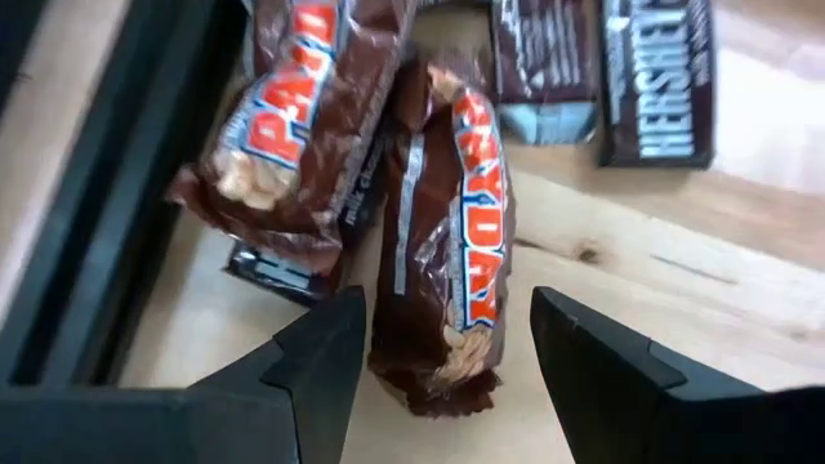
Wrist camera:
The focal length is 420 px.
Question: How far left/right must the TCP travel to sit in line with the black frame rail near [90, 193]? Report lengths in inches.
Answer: 3 left

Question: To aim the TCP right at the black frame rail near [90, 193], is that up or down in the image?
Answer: up

